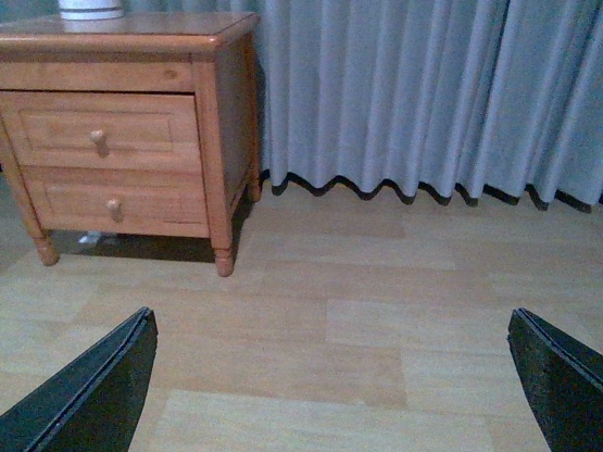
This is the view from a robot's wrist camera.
Query: Between the spot at <368, 124> and the spot at <142, 317>, what's closest to the camera?
Result: the spot at <142, 317>
Query: Between the spot at <585, 446> and the spot at <466, 230>, what's closest to the camera?
Result: the spot at <585, 446>
Query: Between the spot at <355, 46> and the spot at <52, 79>, what's closest to the camera?
Result: the spot at <52, 79>
